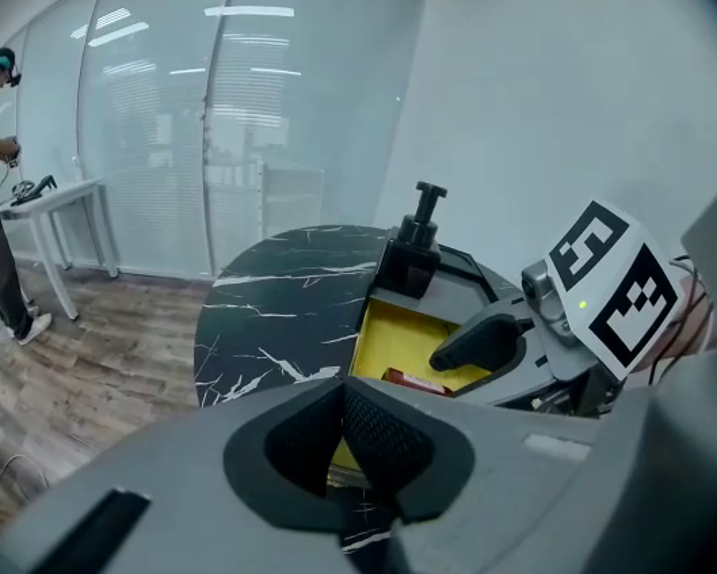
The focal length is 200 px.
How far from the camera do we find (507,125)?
59.9 centimetres

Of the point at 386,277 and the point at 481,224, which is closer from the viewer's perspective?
the point at 386,277

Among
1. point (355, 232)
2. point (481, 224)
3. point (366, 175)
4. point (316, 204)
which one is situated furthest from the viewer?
point (366, 175)

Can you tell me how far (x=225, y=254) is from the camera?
1.233m

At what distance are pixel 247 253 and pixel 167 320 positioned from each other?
45.24 inches

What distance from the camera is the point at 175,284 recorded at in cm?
122.0

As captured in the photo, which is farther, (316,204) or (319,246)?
(316,204)

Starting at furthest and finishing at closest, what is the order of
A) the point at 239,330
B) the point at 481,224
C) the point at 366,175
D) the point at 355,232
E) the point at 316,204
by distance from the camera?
the point at 366,175
the point at 316,204
the point at 481,224
the point at 355,232
the point at 239,330

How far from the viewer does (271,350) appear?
23.0 centimetres

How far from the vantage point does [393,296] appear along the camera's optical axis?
26.8cm

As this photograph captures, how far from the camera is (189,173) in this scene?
872mm

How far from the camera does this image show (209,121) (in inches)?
29.44

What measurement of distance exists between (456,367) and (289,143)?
4.083 ft

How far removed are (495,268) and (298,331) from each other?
0.798m

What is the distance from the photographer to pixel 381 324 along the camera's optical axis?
0.300 metres

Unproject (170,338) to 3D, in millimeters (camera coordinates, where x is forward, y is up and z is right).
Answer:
(895, -319, -1071)

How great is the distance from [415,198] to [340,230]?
86.1 cm

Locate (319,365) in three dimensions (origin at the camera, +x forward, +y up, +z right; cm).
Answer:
(23.1, -9.3, -4.5)

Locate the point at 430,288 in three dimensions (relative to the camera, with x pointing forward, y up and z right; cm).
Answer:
(30.6, -0.3, 11.0)

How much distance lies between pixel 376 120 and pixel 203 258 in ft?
4.745

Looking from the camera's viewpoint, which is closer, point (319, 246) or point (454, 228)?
point (319, 246)

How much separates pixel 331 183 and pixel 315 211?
0.303 m

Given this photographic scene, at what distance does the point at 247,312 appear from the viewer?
0.267 meters
